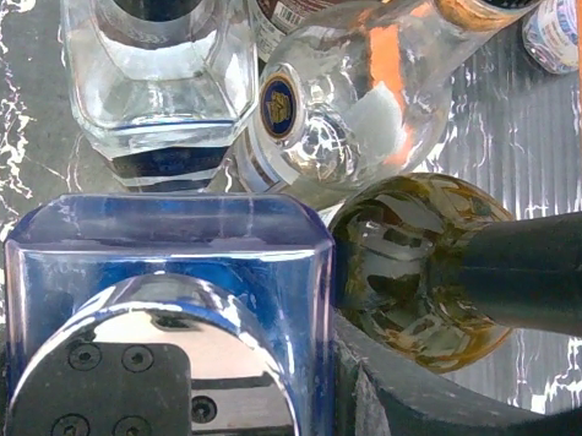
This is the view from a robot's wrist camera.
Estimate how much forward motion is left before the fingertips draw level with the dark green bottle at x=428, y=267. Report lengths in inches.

0.7

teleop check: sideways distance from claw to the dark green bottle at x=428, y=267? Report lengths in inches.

2.9 right

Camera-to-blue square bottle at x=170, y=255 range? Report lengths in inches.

4.5

